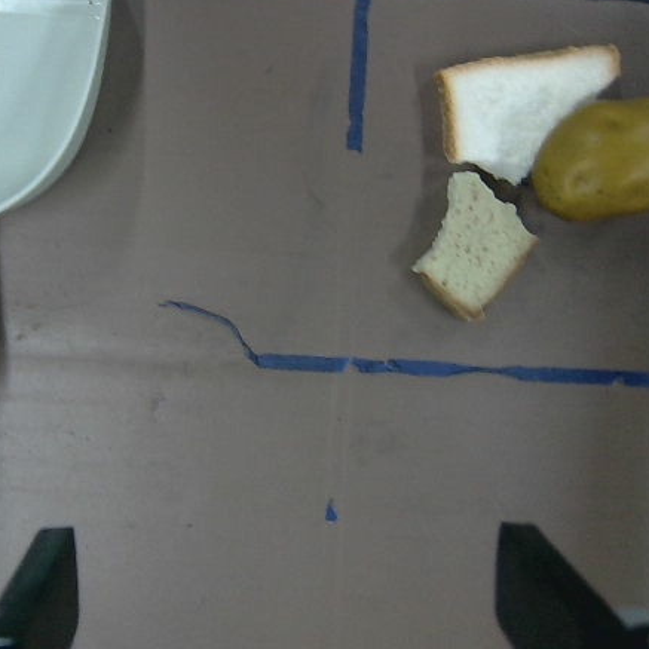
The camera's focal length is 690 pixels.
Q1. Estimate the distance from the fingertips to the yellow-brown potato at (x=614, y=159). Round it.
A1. approx. 32 centimeters

